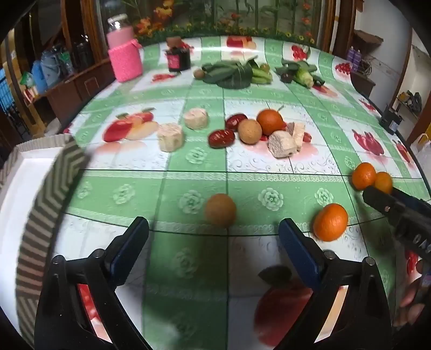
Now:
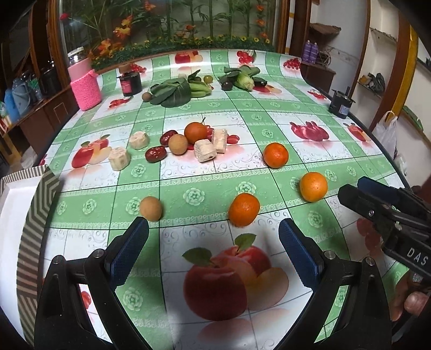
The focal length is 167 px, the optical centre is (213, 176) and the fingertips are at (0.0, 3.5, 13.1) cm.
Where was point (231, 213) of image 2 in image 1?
[319, 224]
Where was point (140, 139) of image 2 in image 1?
[199, 118]
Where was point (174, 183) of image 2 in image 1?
[246, 179]
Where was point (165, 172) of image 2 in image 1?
[233, 163]
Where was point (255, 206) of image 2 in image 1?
[345, 220]
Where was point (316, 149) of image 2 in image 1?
[376, 163]
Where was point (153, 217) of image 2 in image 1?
[223, 222]
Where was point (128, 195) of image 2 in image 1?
[183, 187]
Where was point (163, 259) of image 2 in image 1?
[232, 279]
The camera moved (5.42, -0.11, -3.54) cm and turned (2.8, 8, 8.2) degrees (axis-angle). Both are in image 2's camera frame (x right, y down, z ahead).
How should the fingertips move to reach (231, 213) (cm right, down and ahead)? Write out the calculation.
Match in image 1: (319, 224)
Lens distortion: too large to triangulate
Depth by eye ≈ 14.2 cm
Right of the camera = (x - centre x) × depth / focal length = (231 - 213) × 14.2 / 167 = 1.5 cm
Down from the camera = (y - centre y) × depth / focal length = (213 - 176) × 14.2 / 167 = 3.1 cm
Offset = (right, down, depth) - fingertips = (1.5, 3.1, 14.2) - (0.0, 3.5, 13.1) = (1.5, -0.4, 1.1) cm
Between the fingers? maybe
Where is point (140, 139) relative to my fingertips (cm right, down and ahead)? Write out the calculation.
Match in image 1: (199, 118)
Lens distortion: too large to triangulate
Depth by eye ≈ 21.5 cm
Right of the camera ≈ -10.3 cm
Down from the camera ≈ -5.1 cm
Offset = (right, down, depth) - fingertips = (-10.3, -5.1, 21.5) - (0.0, 3.5, 13.1) = (-10.3, -8.6, 8.4) cm
Between the fingers? no
